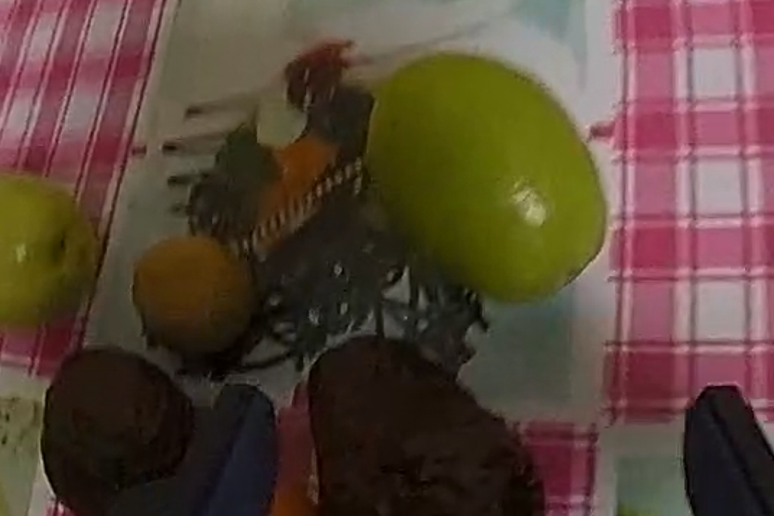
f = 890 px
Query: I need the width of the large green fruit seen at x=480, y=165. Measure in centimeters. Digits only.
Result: 4.9
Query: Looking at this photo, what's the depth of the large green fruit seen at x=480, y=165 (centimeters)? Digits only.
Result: 15.2
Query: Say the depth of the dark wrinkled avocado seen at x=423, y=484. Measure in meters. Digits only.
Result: 0.132
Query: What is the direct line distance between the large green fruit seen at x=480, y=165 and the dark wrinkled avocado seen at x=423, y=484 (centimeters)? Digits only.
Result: 5.4
